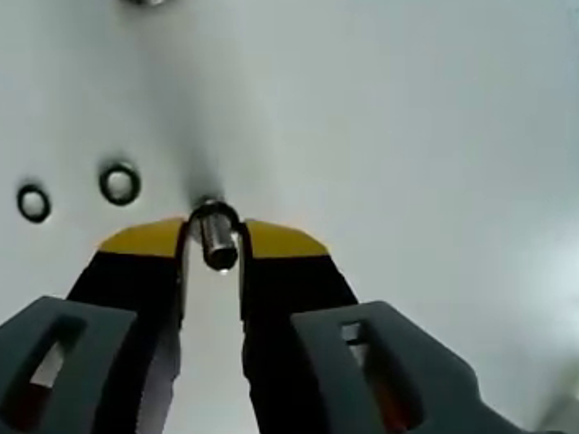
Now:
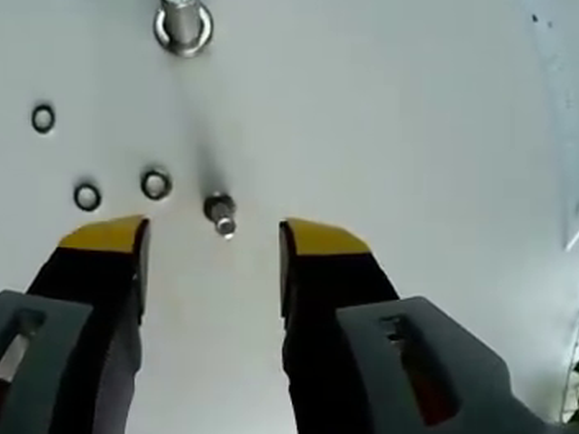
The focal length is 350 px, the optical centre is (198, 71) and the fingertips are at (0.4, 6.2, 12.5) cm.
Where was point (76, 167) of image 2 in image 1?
[18, 167]
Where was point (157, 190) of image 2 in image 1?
[122, 191]
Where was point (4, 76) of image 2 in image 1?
out of view
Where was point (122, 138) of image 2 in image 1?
[76, 127]
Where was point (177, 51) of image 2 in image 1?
out of view
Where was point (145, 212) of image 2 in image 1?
[111, 220]
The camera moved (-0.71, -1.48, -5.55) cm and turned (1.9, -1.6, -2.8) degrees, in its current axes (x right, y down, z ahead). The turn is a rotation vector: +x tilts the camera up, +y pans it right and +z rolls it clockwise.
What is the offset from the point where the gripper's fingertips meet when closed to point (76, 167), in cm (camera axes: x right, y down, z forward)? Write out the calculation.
Same point in image 1: (18, 167)
Lens distortion: too large to triangulate
Depth ≈ 20.2 cm
Right of the camera ≈ -7.6 cm
Down from the camera ≈ 6.0 cm
From the fingertips = (right, down, depth) - fingertips = (-7.6, 6.0, 20.2) - (0.4, 6.2, 12.5) = (-8.0, -0.2, 7.7) cm
Between the fingers? no
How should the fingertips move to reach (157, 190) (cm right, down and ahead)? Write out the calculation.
Same point in image 1: (122, 191)
Lens distortion: small
Corrected for the turn = (122, 191) rotated by (-1.9, 1.6, 2.8) degrees = (125, 200)
Disparity in x = 125 - 157 = -32 px
Pixels from centre = 125 - 198 = -73 px
Depth = (focal length * move right - pixels from centre * move ahead) / disparity = (350 * (-0.71) - (-73) * (-5.55)) / (-32) = (-248.5 - 405.15) / (-32) = -653.65 / (-32) = 20.4 cm
Right of the camera ≈ -2.5 cm
Down from the camera ≈ 7.3 cm
From the fingertips = (right, down, depth) - fingertips = (-2.5, 7.3, 20.4) - (0.4, 6.2, 12.5) = (-2.9, 1.1, 7.9) cm
Between the fingers? no
